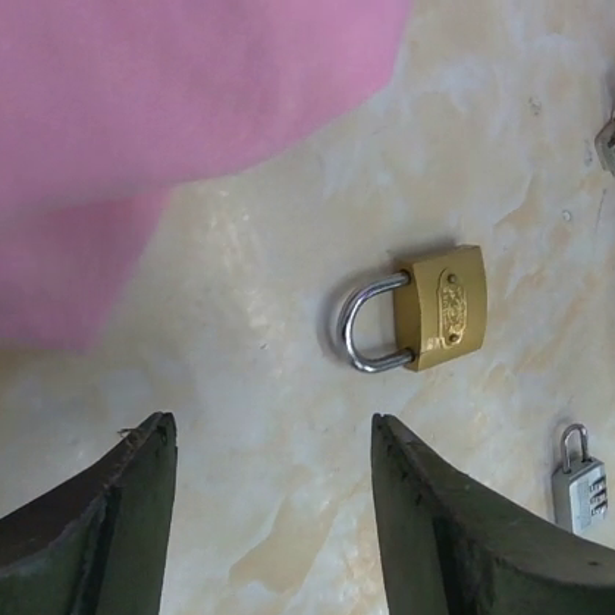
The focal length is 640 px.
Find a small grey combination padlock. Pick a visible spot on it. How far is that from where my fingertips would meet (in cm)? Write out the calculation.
Where the fingertips would meet: at (274, 432), depth ~ 14.9 cm
Small grey combination padlock: at (581, 496), depth ~ 27.8 cm
Ahead = object depth - fingertip depth = 27.8 - 14.9 = 12.9 cm
Right of the fingertips ~ 13.5 cm
Down from the fingertips ~ 4.6 cm
Straight-line distance = sqrt(ahead**2 + right**2 + down**2) = sqrt(12.9**2 + 13.5**2 + 4.6**2) = 19.2 cm
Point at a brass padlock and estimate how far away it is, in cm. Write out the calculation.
Pixel: (439, 289)
Edges: (400, 262), (429, 367)
Apparent span = sqrt((429 - 400)**2 + (367 - 262)**2) = 109 px
Real span ~ 3.6 cm
Distance = focal length * real span / apparent span = 640 * 3.6 / 109 = 21.1 cm
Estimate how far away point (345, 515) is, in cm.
22.0
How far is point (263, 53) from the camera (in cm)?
13.0
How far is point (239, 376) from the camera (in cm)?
18.5
